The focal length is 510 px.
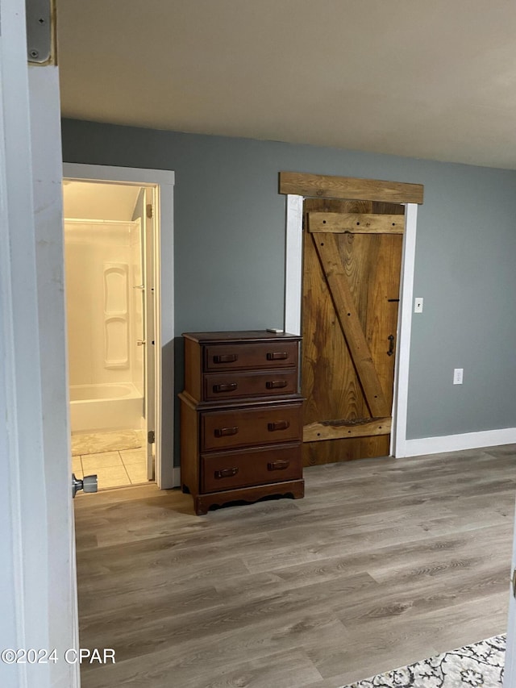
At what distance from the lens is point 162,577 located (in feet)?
7.73

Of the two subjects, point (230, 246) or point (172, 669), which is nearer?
point (172, 669)

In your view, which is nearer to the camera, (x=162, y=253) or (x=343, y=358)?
(x=162, y=253)

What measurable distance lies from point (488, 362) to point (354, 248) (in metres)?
1.56

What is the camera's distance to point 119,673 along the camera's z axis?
1776 mm

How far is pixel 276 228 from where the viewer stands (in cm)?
347

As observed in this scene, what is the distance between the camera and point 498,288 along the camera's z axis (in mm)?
4180

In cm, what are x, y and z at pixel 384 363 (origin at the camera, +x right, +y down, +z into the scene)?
(98, 15, 392)

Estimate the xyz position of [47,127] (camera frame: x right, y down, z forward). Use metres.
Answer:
(-0.25, -0.26, 0.60)

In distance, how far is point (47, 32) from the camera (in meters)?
0.60

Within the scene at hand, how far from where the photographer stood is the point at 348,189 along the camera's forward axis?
3.61m

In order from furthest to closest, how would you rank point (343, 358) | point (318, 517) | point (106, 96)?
point (343, 358) → point (318, 517) → point (106, 96)

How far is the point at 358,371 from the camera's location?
3848 mm

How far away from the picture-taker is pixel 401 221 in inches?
150

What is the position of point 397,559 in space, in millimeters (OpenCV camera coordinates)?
(697, 1079, 2533)

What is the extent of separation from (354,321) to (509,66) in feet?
6.56

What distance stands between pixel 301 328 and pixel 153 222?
4.11ft

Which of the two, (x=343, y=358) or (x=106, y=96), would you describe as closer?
(x=106, y=96)

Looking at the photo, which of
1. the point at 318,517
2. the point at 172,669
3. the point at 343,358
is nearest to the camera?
the point at 172,669

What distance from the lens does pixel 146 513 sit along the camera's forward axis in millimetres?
3014

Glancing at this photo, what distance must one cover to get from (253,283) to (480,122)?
1638mm

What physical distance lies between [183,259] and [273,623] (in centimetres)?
213

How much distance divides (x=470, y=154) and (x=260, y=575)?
3.11 m
